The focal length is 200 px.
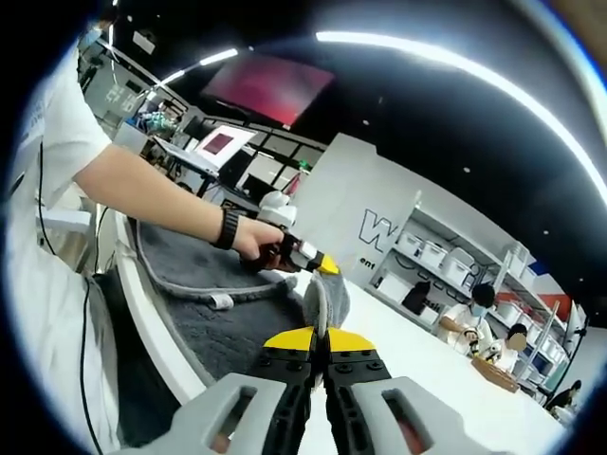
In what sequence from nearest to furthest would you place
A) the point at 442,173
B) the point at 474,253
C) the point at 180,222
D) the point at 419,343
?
the point at 180,222 < the point at 419,343 < the point at 474,253 < the point at 442,173

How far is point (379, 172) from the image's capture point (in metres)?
3.00

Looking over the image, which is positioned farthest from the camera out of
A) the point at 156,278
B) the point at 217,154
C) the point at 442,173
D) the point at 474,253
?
the point at 442,173

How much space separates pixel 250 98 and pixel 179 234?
2.308ft

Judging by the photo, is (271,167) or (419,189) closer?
(419,189)

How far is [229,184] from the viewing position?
9.065 feet

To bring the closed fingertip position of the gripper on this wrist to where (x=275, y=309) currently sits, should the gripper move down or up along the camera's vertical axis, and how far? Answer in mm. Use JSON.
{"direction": "down", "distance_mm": 63}

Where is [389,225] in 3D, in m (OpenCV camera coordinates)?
(1.103, -0.169, 2.852)

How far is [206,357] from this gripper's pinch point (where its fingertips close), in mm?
117

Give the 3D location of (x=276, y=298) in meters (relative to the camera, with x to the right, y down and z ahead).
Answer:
(-0.071, 0.113, 0.351)

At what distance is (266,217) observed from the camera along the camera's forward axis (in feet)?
1.17

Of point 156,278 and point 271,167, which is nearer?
point 156,278

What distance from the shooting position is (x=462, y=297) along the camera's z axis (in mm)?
2237

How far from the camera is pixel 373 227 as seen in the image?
9.572 feet

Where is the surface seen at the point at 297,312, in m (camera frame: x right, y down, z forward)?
(-0.033, 0.137, 0.344)

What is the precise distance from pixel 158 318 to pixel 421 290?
8.777 feet

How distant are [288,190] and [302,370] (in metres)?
3.10

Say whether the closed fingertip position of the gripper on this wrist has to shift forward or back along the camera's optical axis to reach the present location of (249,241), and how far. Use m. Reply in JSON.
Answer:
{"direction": "forward", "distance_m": 0.183}

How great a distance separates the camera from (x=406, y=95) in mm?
1685

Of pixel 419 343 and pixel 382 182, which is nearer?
pixel 419 343

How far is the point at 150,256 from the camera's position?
0.19 m

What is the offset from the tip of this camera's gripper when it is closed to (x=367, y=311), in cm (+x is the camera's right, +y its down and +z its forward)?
(18.0, 22.0, 55.6)

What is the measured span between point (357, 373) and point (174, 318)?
0.564ft

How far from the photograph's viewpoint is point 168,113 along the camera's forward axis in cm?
379.5

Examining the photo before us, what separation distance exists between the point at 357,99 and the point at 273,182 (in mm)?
2531

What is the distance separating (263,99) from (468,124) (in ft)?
7.00

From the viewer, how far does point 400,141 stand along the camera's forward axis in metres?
2.55
